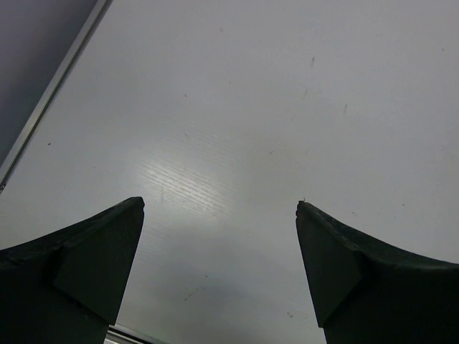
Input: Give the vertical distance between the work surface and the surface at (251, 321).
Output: ~0.0 cm
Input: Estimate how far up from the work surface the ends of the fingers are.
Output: ~21.7 cm
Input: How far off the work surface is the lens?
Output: ~36.7 cm
